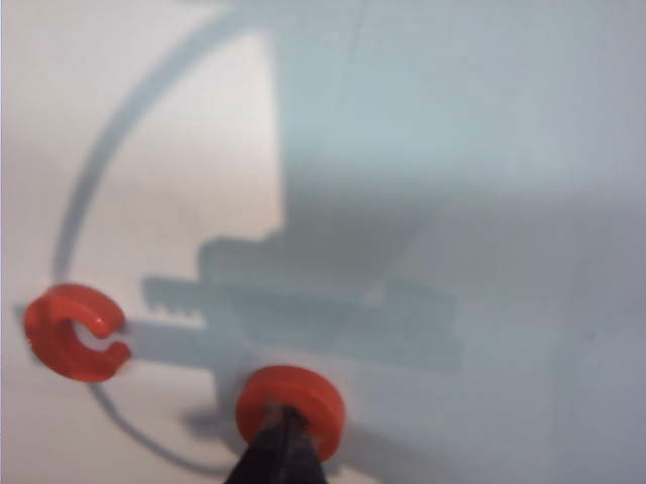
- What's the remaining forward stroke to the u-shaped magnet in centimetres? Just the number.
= 1.3
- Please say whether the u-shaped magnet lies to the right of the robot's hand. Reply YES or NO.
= NO.
